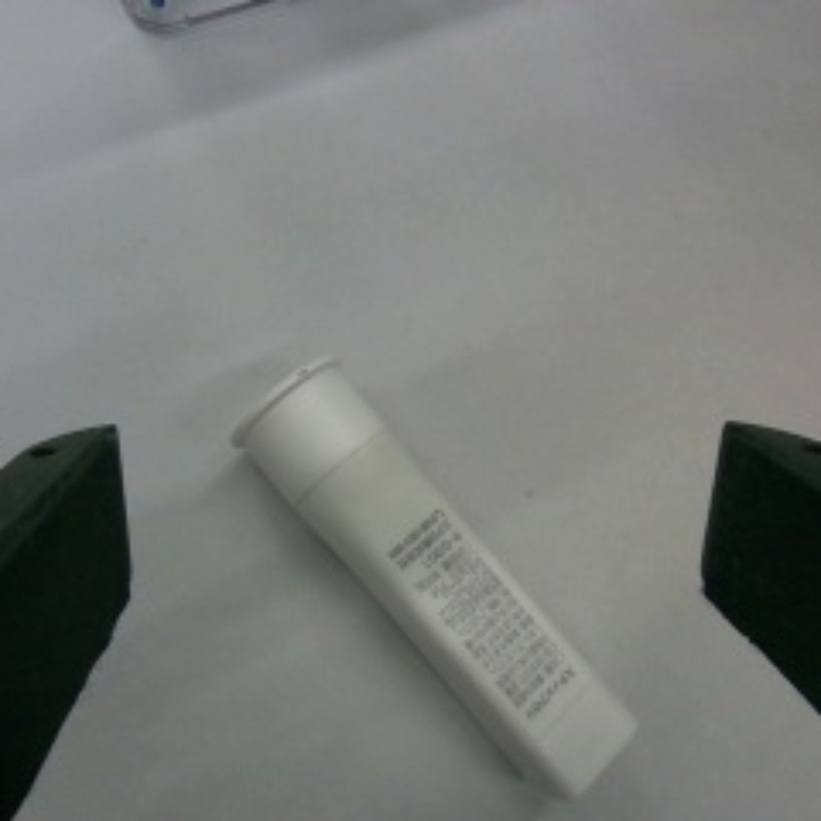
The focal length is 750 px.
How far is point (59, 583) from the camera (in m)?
0.079
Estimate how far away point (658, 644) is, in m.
0.156
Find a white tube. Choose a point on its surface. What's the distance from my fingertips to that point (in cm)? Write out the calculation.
Where the fingertips would meet: pixel (422, 460), depth ≈ 11.4 cm
White tube: pixel (429, 600), depth ≈ 13.0 cm
Ahead = object depth - fingertip depth = 13.0 - 11.4 = 1.6 cm
Right of the fingertips ≈ 0.3 cm
Down from the fingertips ≈ 2.6 cm
Distance = sqrt(ahead^2 + right^2 + down^2) = sqrt(1.6^2 + 0.3^2 + 2.6^2) = 3.1 cm
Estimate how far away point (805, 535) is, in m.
0.080
